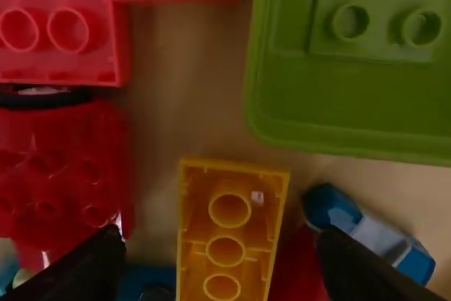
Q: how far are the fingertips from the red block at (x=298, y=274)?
3.1cm
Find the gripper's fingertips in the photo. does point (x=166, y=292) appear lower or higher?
lower
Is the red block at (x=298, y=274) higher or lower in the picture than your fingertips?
lower
